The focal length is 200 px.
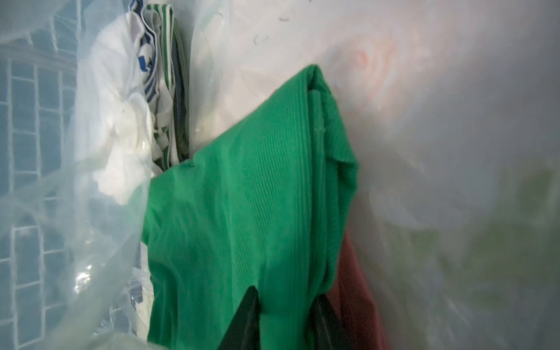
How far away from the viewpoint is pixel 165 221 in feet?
0.630

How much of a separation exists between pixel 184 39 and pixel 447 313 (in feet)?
1.040

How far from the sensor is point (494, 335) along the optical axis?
67mm

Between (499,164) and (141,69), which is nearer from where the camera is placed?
(499,164)

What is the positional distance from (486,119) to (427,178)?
0.083 feet

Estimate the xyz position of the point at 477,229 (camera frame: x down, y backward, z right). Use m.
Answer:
(0.017, -0.070, 0.070)

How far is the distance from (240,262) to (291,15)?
146 mm

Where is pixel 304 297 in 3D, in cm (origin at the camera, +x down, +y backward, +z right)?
(4.5, -8.0, 1.0)

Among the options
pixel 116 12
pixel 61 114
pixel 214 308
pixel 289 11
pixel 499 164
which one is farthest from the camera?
pixel 61 114

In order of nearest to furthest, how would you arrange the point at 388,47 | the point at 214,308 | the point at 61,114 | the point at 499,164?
1. the point at 499,164
2. the point at 388,47
3. the point at 214,308
4. the point at 61,114

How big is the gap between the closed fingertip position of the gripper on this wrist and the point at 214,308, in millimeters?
82

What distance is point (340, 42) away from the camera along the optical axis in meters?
0.103

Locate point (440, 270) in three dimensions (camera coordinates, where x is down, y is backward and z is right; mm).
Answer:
(34, -77, 63)

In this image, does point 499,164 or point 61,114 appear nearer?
point 499,164

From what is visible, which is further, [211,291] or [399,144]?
[211,291]

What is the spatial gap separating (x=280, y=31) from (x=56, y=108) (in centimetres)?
74.7

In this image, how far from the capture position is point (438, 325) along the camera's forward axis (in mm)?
78

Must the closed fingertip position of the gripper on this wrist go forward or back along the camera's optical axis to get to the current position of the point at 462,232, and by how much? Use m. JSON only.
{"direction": "back", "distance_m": 0.023}

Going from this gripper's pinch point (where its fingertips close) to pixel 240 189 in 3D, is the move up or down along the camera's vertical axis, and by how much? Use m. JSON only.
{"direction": "up", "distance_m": 0.045}

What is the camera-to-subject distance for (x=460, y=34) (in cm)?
7.2

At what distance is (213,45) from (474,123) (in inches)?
8.24

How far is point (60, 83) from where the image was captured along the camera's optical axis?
1.798 feet

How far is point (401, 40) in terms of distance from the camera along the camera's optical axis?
8.4 cm

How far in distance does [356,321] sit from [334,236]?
0.130 feet

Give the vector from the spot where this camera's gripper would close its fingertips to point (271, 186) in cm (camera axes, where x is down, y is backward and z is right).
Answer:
(-4.7, -0.1, -0.5)

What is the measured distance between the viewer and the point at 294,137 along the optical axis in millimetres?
86

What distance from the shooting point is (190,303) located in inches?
6.51
